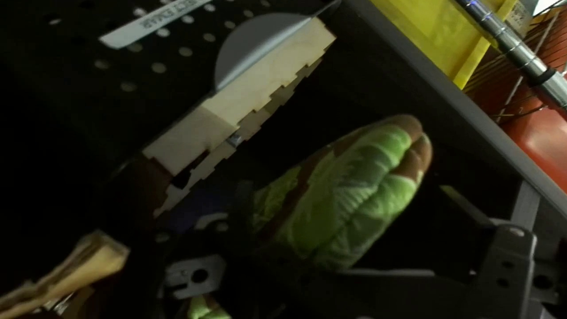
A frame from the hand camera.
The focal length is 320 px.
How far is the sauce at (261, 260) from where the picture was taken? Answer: Sauce not visible.
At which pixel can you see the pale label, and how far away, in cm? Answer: (153, 22), 20.2 centimetres
